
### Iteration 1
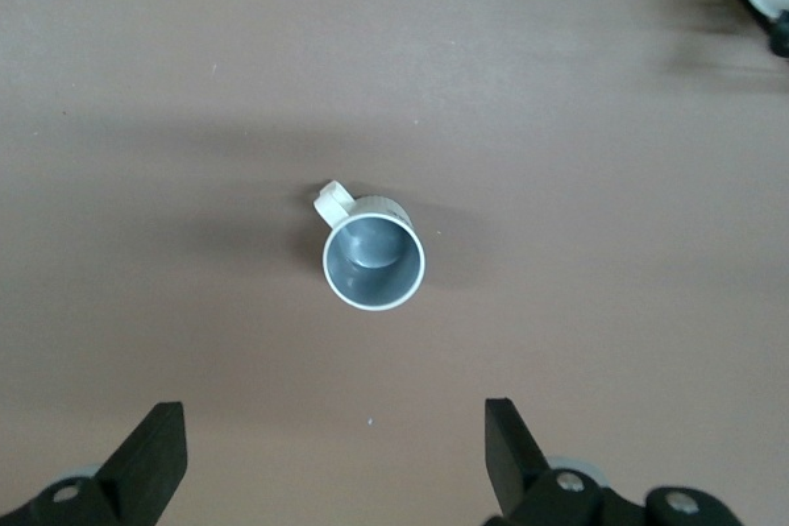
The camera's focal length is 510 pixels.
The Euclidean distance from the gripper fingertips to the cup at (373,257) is 0.354 meters.

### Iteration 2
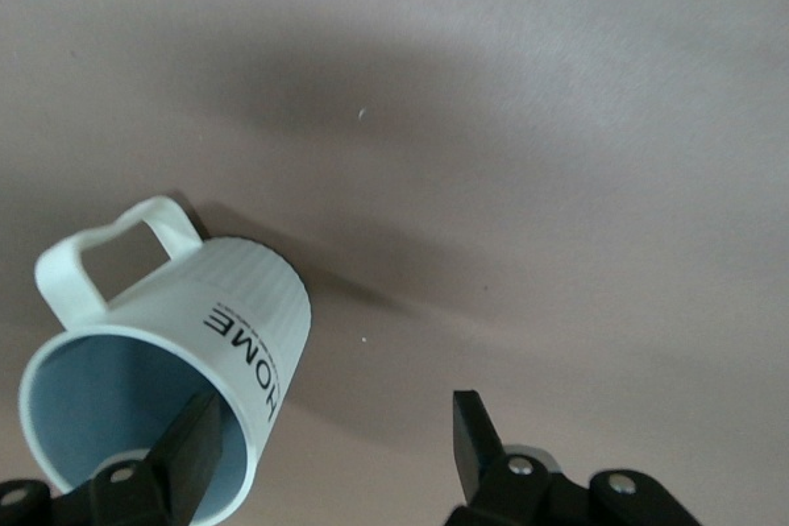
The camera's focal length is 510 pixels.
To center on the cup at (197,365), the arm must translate left.
